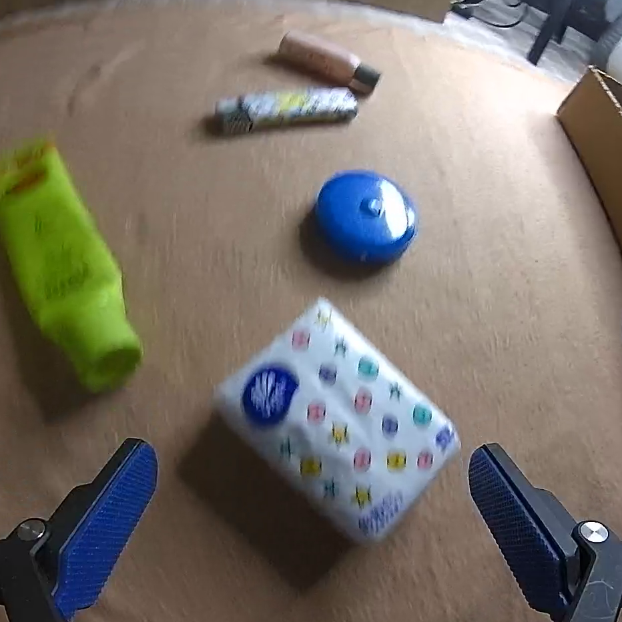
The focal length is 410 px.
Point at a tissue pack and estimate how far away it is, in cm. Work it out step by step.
Pixel: (336, 418)
Endpoints: (285, 478), (394, 365)
Size in the image = √((394 - 285)² + (478 - 365)²) = 157 px
Physical size ≈ 5.5 cm
Distance = focal length × physical size / size in the image = 410 × 5.5 / 157 = 14.4 cm
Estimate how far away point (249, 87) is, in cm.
22.6
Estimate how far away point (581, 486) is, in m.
0.17
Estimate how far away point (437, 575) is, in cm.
14.5
